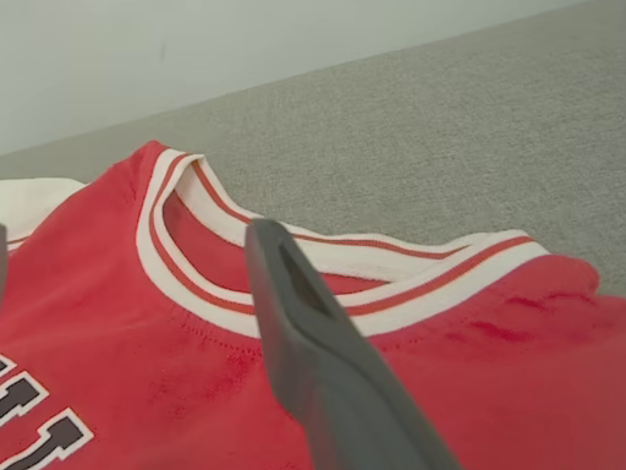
the garment at (463,422) observed depth (cm): 16.9
point (558,236) observed depth (cm): 23.5
point (470,169) observed depth (cm): 27.5
point (278,71) observed depth (cm): 56.9
point (497,181) observed depth (cm): 26.5
point (534,28) observed depth (cm): 40.2
distance camera to point (26,372) (cm): 19.5
